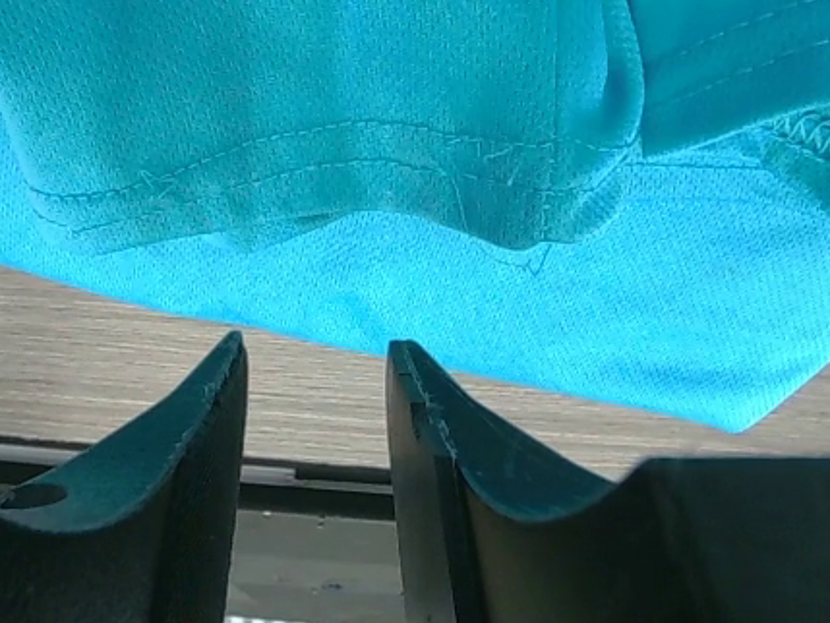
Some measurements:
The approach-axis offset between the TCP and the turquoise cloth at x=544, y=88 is 1.3cm.
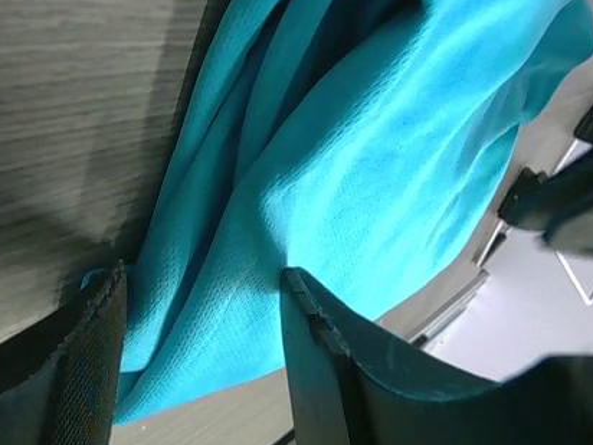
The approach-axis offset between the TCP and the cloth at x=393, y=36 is 3.2cm.
